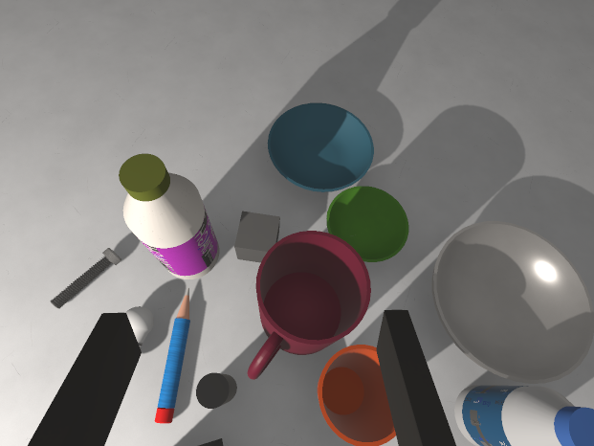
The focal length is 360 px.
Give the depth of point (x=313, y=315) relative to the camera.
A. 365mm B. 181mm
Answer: A
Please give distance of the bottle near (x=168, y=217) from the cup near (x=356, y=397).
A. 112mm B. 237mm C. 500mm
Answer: B
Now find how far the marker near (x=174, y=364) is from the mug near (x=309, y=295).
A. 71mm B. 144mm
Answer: B
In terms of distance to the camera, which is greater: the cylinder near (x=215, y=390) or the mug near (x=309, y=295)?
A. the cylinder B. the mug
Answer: B
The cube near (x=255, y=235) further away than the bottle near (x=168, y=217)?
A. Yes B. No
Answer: A
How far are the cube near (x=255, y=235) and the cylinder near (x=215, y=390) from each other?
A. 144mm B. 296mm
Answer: A
